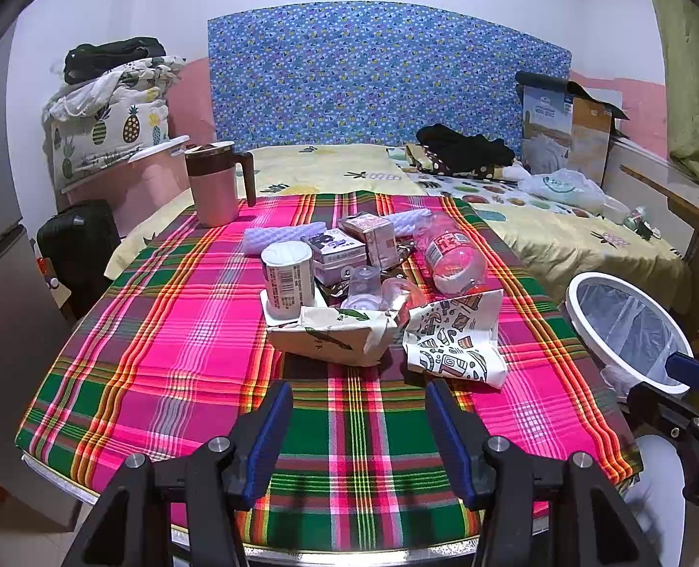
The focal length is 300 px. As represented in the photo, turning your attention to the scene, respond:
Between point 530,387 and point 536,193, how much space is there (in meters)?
1.043

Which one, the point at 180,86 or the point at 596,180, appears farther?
the point at 180,86

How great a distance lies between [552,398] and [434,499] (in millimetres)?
134

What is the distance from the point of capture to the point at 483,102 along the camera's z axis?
1.230 meters

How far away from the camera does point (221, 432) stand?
0.577 feet

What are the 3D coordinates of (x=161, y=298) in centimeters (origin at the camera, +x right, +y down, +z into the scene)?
(-21.8, 1.4, 30.0)

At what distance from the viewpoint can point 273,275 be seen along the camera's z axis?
0.253 meters

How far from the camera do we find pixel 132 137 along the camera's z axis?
73.2cm

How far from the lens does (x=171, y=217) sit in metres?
0.702

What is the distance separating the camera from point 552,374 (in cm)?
21.3

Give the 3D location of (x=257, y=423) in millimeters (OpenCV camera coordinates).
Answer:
(-29, 43, 83)

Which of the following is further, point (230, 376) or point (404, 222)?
point (404, 222)

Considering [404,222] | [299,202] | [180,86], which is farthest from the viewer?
[180,86]

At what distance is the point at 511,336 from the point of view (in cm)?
25.5

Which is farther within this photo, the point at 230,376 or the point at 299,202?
the point at 299,202

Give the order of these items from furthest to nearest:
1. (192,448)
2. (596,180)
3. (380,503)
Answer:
(596,180) → (192,448) → (380,503)

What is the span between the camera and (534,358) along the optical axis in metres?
0.230

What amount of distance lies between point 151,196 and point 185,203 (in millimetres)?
222

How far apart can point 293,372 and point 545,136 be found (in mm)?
1501

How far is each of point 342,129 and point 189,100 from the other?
840 mm

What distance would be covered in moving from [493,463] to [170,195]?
1207mm

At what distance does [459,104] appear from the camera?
125.0cm

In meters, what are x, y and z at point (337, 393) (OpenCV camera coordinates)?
(-0.009, 0.080, 0.209)
